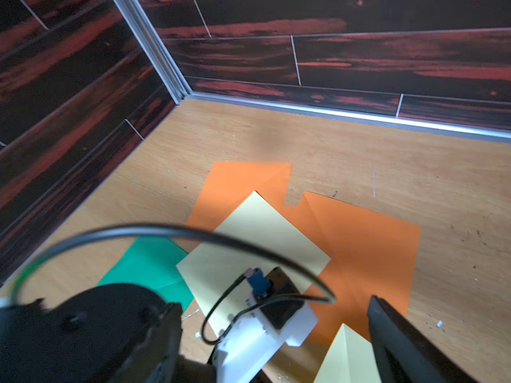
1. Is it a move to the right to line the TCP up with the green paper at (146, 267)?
No.
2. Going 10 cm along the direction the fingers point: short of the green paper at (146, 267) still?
Yes.
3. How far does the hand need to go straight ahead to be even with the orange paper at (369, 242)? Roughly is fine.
About 20 cm.
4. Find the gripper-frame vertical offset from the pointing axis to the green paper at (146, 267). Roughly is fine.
Down by 21 cm.
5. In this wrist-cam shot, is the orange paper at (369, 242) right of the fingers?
Yes.
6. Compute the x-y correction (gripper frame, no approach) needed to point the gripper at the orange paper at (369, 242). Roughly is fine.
Right by 15 cm, down by 13 cm.
